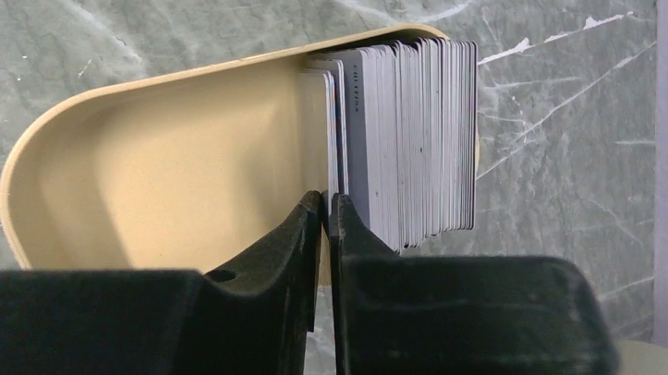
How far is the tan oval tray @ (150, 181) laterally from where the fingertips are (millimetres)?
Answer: 78 mm to the left
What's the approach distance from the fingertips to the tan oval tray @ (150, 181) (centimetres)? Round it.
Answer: 2 cm
